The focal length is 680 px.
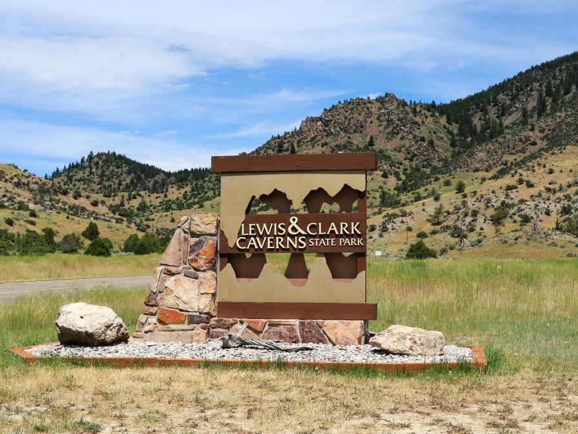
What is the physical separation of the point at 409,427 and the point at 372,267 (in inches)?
728

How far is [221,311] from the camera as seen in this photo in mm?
11395

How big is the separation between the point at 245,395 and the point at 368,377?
1.84m

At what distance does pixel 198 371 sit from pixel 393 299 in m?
8.90

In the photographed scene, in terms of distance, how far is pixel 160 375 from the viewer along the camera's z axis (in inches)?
352

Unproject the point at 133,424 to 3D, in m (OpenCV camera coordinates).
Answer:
(-1.50, 1.99, 6.62)

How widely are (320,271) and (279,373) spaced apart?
252 cm

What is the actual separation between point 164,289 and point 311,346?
2758 mm

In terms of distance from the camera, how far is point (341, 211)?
37.8 feet

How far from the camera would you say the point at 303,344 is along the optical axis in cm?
1071

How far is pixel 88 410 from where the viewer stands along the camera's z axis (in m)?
7.18

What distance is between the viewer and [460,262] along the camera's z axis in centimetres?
2774

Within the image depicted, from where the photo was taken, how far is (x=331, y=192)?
36.6 feet

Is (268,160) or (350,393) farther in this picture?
(268,160)

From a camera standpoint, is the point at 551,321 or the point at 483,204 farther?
the point at 483,204

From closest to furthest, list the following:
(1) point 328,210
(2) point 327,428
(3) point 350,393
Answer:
(2) point 327,428
(3) point 350,393
(1) point 328,210

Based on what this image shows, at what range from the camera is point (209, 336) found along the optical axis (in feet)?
37.9

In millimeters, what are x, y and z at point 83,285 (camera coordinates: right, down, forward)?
(-7308, 2428, 24591)

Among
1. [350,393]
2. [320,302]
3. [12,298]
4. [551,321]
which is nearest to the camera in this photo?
[350,393]

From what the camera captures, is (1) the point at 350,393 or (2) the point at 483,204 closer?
(1) the point at 350,393

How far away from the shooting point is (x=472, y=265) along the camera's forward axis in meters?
23.6

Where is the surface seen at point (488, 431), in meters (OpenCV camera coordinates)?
(1.86, 2.00, 6.28)

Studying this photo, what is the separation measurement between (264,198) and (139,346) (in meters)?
3.19
